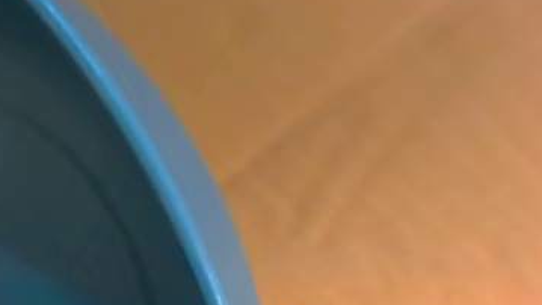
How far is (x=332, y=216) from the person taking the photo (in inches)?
16.94

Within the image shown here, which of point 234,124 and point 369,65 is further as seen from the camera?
point 234,124

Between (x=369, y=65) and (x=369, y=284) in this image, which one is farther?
(x=369, y=284)

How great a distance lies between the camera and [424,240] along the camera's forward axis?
1.356ft

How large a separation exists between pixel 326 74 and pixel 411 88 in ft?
0.192

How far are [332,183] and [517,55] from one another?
16.6cm

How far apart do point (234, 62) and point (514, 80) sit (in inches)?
7.43

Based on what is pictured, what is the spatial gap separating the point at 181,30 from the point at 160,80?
5.2 centimetres

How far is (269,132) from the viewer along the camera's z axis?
0.398m

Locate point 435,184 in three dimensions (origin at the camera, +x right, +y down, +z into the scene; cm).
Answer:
(12.5, 2.5, 37.8)

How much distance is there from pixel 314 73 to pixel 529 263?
229mm

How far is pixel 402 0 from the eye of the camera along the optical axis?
0.306 metres

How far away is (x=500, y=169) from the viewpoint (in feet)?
1.158

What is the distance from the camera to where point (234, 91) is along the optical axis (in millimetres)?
383

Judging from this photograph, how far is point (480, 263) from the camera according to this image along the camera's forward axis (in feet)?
1.335

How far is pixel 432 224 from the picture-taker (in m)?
0.400

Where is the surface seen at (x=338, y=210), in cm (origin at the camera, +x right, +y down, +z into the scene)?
(5.8, 5.0, 42.4)

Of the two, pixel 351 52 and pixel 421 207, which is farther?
pixel 421 207

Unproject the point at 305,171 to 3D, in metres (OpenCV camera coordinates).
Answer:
(0.029, 0.016, 0.410)

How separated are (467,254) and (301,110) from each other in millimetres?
184

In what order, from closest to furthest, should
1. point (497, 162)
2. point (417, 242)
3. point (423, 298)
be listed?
point (497, 162) → point (417, 242) → point (423, 298)

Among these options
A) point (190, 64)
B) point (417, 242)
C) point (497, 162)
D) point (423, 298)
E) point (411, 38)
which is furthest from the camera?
point (423, 298)

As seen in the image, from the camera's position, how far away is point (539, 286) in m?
0.400
